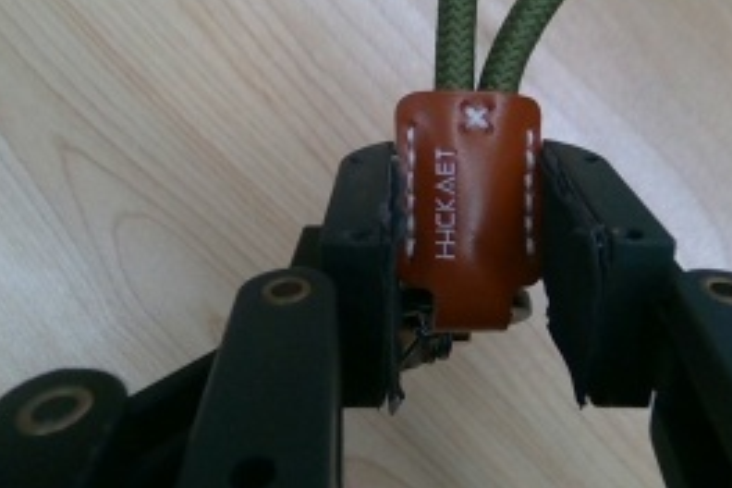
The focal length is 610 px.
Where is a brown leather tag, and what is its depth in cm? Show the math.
Position in the image: (469, 131)
Edge pixels: (468, 92), (468, 328)
Apparent size = 328 - 92 = 236 px
Actual size ≈ 3.5 cm
Depth = focal length · actual size / apparent size = 610 · 3.5 / 236 = 9.0 cm
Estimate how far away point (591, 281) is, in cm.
7.5
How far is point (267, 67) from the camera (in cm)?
18.8
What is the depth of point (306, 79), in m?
0.19
